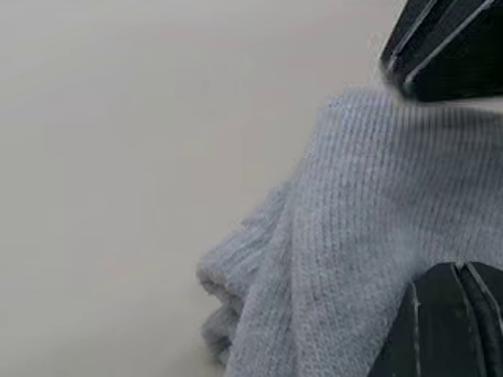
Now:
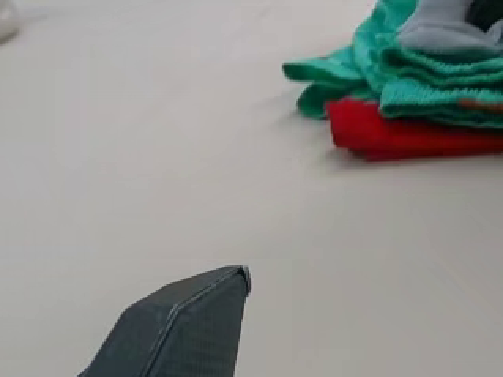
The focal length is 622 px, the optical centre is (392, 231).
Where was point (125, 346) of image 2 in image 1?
on the gripper
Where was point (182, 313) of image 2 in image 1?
on the gripper
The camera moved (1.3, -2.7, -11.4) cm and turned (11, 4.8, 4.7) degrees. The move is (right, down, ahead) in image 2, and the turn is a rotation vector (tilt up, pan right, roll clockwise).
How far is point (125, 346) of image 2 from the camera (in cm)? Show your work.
Same point in image 1: it moves with the camera, so can't triangulate
Estimated depth ~ 6.8 cm
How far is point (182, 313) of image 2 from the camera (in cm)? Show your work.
Same point in image 1: it moves with the camera, so can't triangulate
Estimated depth ~ 7.4 cm
